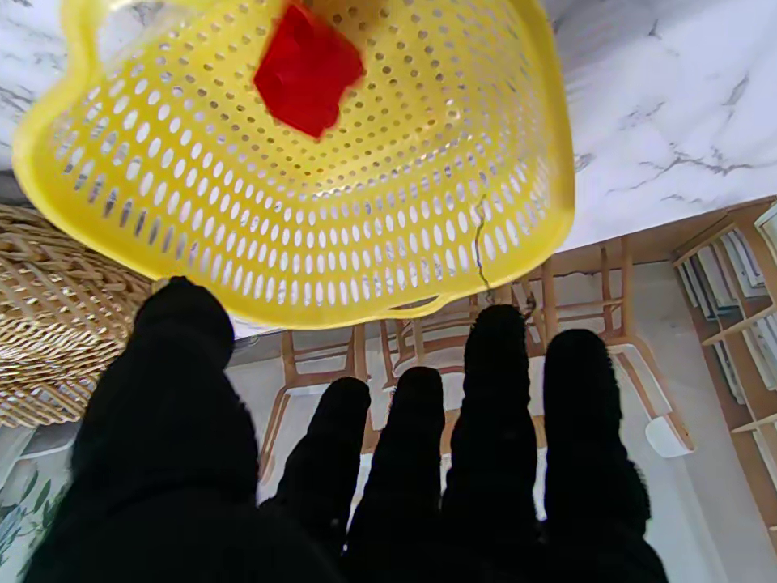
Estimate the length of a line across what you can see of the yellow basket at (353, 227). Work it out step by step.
True size ≈ 16.7 cm
Opposite edges: (14, 163), (572, 163)
Size in pixels = 572 - 14 = 558 px
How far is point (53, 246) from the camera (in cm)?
22.8
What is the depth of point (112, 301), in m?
0.244
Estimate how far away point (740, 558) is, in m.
0.478
